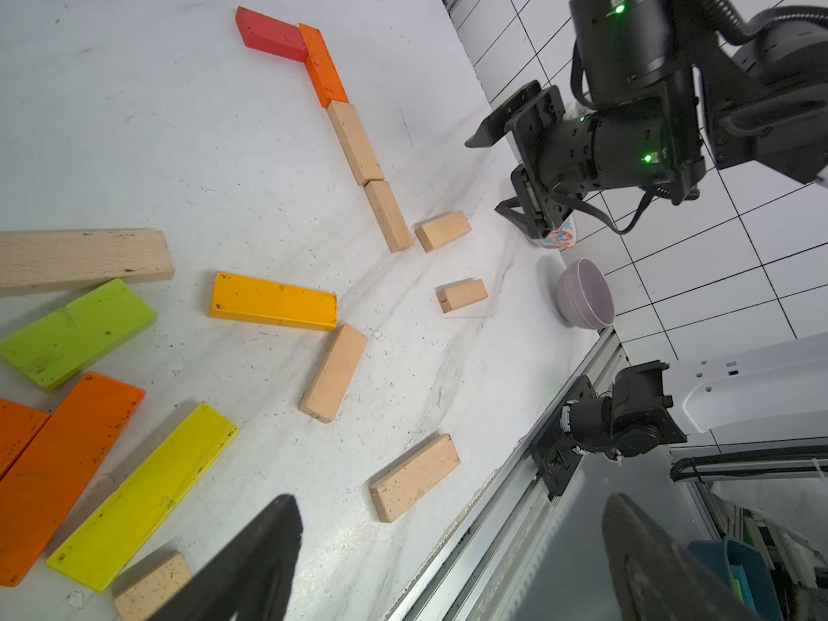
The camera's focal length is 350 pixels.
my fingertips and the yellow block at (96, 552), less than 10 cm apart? no
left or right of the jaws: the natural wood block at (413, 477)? left
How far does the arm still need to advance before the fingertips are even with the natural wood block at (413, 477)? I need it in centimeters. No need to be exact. 15 cm
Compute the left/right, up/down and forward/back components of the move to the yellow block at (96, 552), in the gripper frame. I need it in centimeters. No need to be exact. left 17 cm, down 9 cm and forward 4 cm
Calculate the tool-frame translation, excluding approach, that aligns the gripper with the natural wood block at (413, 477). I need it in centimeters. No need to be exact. left 3 cm and down 17 cm
